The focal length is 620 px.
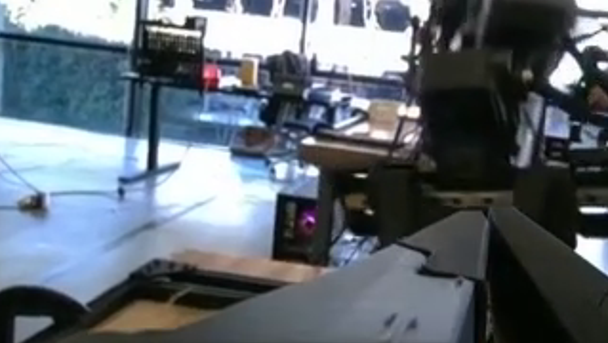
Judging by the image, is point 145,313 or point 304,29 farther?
point 304,29

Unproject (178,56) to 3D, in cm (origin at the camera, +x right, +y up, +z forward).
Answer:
(-81.3, 77.7, 432.3)

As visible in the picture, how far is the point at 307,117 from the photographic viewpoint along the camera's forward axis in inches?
168.96

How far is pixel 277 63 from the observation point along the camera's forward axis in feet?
13.94

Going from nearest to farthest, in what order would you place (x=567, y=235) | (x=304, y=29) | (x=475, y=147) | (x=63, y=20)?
(x=567, y=235), (x=475, y=147), (x=304, y=29), (x=63, y=20)

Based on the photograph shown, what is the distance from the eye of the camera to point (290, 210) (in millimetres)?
2726

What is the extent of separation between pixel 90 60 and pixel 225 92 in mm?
1280

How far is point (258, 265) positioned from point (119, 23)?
170.65 inches

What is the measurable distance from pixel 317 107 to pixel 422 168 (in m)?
3.87

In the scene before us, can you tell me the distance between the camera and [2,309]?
71.0cm

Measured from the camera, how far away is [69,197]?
13.350ft

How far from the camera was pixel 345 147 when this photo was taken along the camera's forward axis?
2.06 meters

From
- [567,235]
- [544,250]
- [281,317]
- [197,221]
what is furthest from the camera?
[197,221]

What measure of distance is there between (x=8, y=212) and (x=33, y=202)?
0.539 feet

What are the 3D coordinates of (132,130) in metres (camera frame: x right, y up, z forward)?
(-1.243, 0.317, 4.943)

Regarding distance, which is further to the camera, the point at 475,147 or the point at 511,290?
the point at 475,147

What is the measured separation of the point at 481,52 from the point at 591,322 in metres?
0.30

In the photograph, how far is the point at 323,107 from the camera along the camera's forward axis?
4.20 m

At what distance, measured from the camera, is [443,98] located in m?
0.35

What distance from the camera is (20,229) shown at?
137.25 inches

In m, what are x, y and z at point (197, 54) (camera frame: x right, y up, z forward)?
(-0.685, 0.785, 4.280)

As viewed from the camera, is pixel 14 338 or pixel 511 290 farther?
pixel 14 338

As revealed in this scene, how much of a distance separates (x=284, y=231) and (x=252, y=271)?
1.83 metres
